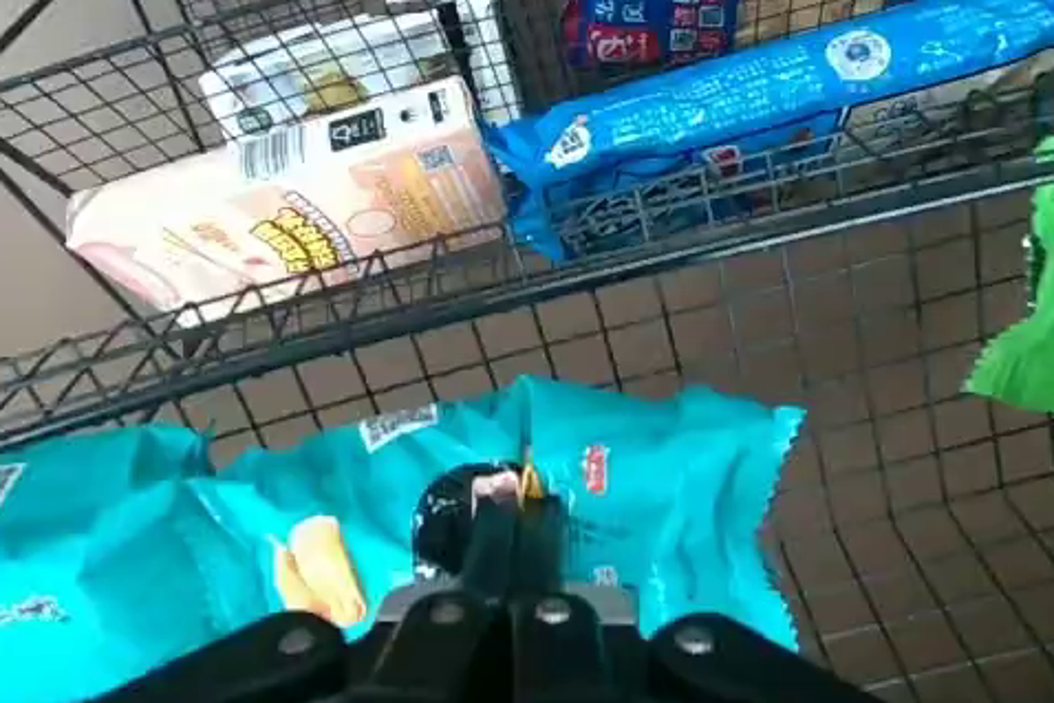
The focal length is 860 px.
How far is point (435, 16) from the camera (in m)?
0.42
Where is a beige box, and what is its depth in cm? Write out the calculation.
Location: (389, 172)
Opposite edges: (100, 269), (484, 152)
Apparent span = sqrt((484 - 100)^2 + (269 - 152)^2) = 401 px
Real span: about 15.3 cm
Depth = focal length * real span / apparent span = 860 * 15.3 / 401 = 32.8 cm
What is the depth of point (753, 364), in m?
0.58
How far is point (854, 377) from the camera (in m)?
0.59
